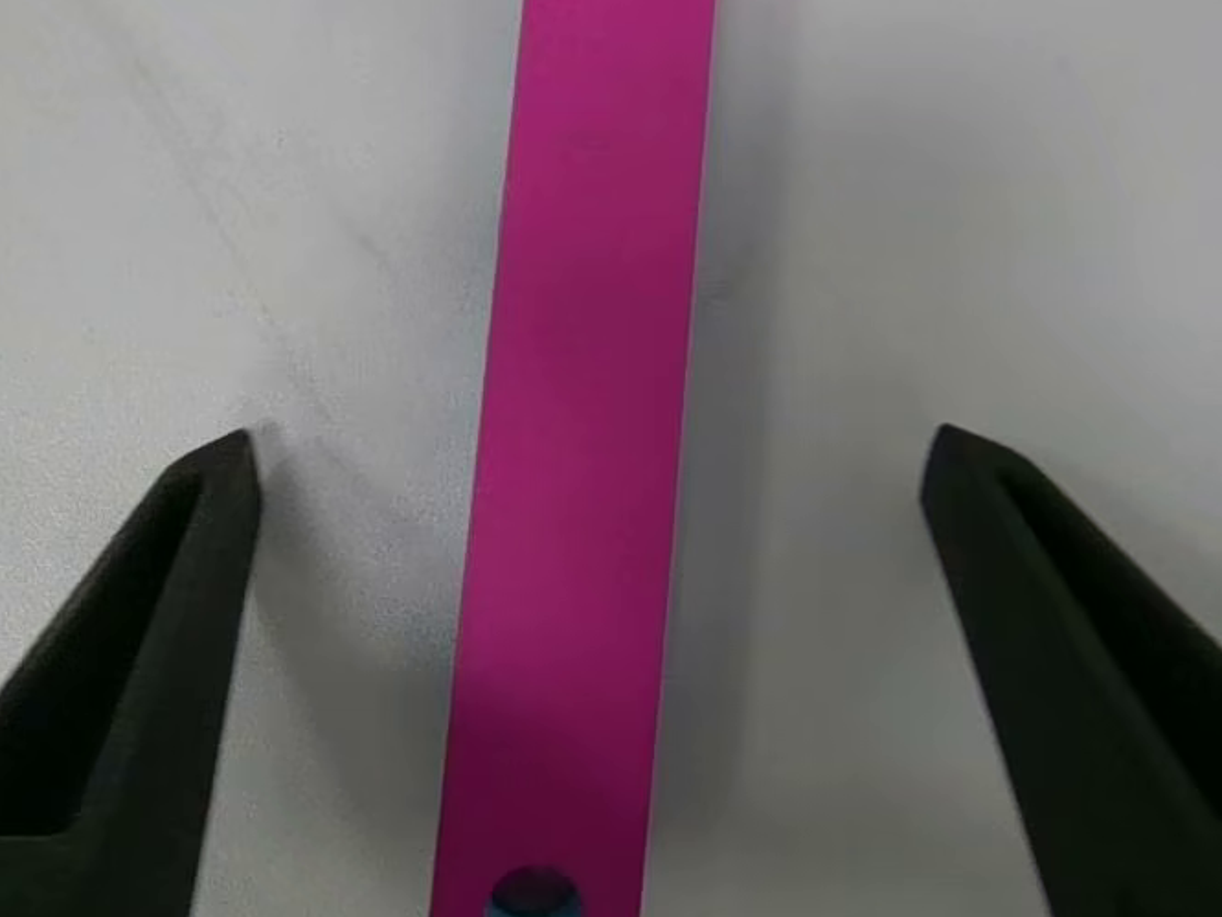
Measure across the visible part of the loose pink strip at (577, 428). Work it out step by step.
Physical size ~ 1.9 cm
Opposite edges: (479, 419), (682, 438)
Apparent size = sqrt((682 - 479)**2 + (438 - 419)**2) = 204 px
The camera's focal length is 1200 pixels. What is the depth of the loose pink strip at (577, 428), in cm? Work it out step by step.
Distance = focal length * physical size / apparent size = 1200 * 1.9 / 204 = 11.2 cm
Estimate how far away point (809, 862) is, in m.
0.125
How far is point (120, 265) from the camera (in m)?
0.133
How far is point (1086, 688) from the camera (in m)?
0.092
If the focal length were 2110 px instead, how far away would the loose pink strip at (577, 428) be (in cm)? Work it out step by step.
Distance = focal length * physical size / apparent size = 2110 * 1.9 / 204 = 19.7 cm
